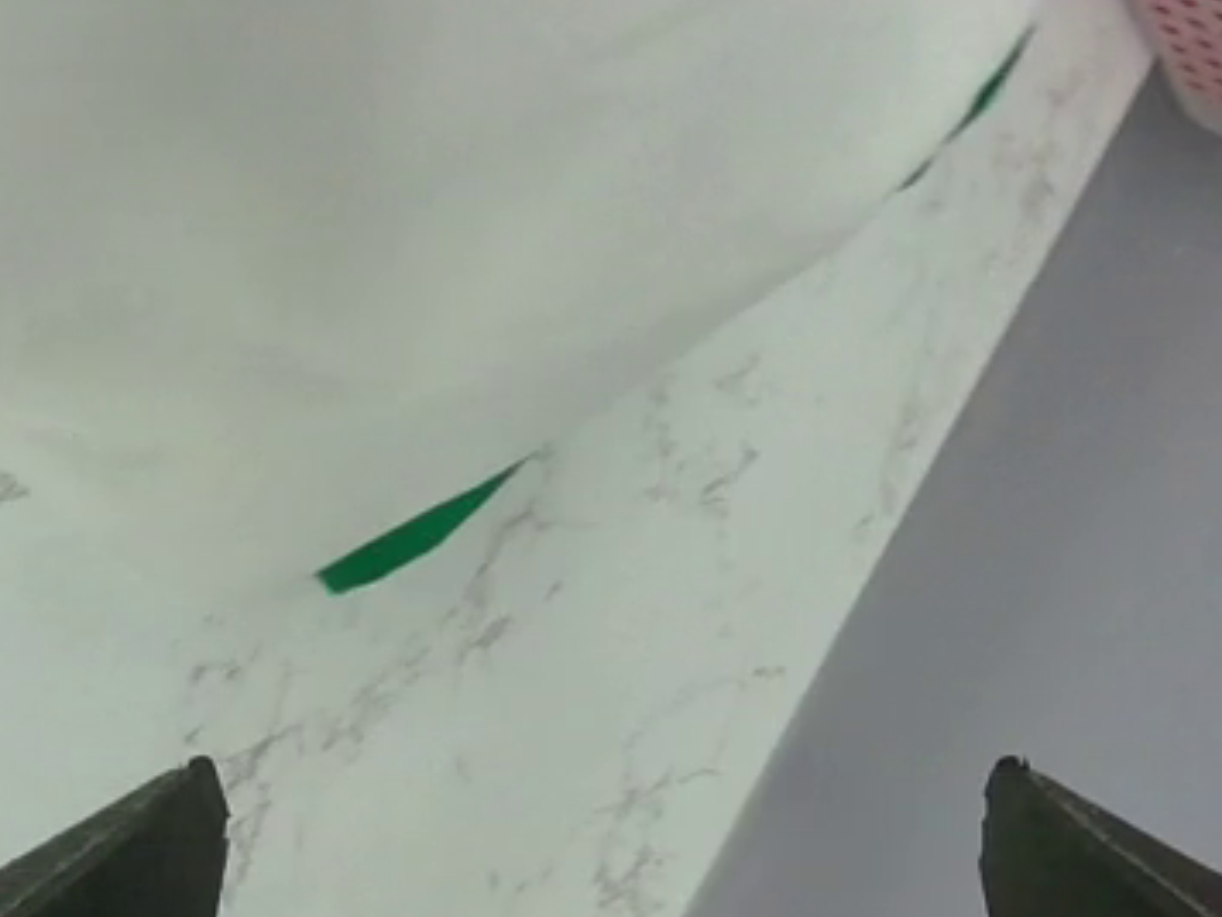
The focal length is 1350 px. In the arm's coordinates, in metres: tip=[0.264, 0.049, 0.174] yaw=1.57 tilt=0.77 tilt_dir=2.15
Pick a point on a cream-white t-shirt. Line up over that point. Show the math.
Cream-white t-shirt: at (279, 63)
Spot straight below the gripper: (67, 422)
Error right in the image ≈ 0.022 m
Error up in the image ≈ 0.069 m
Image right, in the arm's axes = (cos(yaw), sin(yaw)) = (cos(1.57), sin(1.57)) = (0.001, 1.000)
Image up, in the arm's axes = (-sin(yaw), cos(yaw)) = (-1.000, 0.001)
Move = error right * image right + error up * image up = 0.022 * (0.001, 1.000) + 0.069 * (-1.000, 0.001) = (-0.069, 0.022) m
Goal = tip + move = (0.264, 0.049) + (-0.069, 0.022) = (0.195, 0.071) m
Length of the move = sqrt((-0.069)^2 + 0.022^2) = 0.072 m
Already lined up (within 0.02 m)? 0.072 >= 0.02, so no
